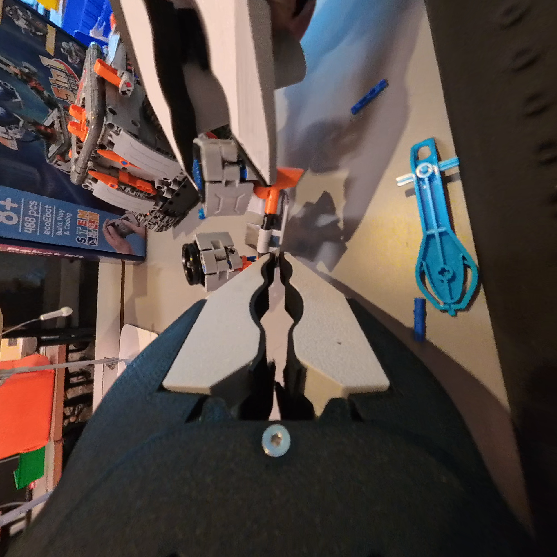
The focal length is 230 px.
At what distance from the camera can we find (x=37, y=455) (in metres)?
1.337

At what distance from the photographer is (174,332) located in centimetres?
8.0

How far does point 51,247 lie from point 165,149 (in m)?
0.209

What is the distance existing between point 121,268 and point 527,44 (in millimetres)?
548

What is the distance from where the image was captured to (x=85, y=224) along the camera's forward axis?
32.3 centimetres

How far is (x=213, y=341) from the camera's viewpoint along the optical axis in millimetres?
76

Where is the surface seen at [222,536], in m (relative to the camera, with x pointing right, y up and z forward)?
(-0.009, -0.042, 0.038)

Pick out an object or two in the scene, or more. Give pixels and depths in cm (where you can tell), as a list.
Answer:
- blue kit box (45, 211): 29.2 cm
- tracked grey-and-orange model (120, 156): 20.4 cm
- white connector (265, 238): 13.2 cm
- grey block (224, 186): 11.7 cm
- black-ring block (211, 262)

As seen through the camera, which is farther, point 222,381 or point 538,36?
point 538,36

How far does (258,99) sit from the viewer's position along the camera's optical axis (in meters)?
0.097

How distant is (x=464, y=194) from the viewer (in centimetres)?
12.3

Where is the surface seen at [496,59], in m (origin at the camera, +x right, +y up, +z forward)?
(0.097, 0.098, 0.104)

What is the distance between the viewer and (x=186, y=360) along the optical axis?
0.231 ft

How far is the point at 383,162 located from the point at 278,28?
0.090 metres

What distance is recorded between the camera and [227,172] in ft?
0.368

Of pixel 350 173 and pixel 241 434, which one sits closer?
pixel 241 434

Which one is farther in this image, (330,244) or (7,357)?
(7,357)

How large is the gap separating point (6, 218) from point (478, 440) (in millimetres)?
458
